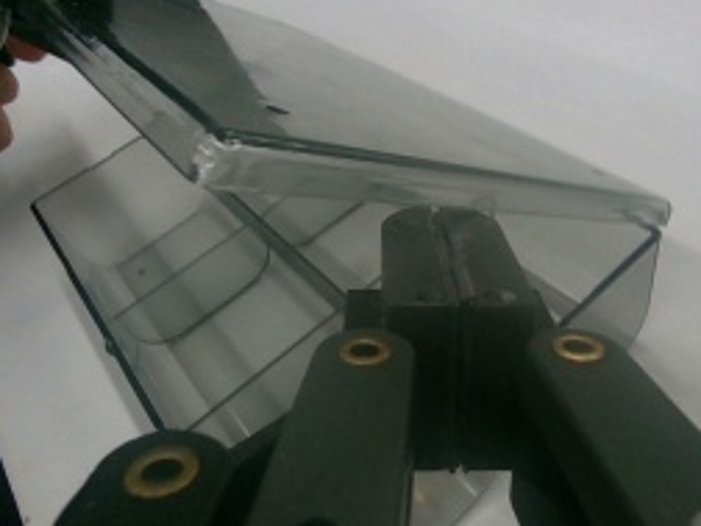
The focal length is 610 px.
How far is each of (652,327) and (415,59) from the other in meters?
0.191

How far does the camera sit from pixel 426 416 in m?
0.082

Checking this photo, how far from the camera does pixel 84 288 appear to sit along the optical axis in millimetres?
191

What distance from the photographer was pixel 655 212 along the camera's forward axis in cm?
14.8

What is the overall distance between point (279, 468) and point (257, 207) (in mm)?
209

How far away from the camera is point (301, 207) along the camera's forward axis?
0.829 feet

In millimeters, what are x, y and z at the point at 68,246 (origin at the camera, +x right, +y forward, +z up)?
(-104, 230, 6)

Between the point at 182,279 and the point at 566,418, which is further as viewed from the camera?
the point at 182,279

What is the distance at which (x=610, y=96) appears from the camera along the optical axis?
249 mm

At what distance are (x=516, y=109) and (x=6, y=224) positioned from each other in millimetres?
251

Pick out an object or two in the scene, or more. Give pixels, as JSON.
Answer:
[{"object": "lid", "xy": [360, 107]}]

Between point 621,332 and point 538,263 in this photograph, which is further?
point 538,263

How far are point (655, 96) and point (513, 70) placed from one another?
0.066 m

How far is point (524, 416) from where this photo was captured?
7.8cm

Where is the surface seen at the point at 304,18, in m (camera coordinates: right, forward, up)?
(-0.028, 0.375, 0.151)

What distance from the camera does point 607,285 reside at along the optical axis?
13.7 centimetres

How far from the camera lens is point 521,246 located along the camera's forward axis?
0.208 m

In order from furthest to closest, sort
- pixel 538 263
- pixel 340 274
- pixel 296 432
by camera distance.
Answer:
pixel 340 274
pixel 538 263
pixel 296 432
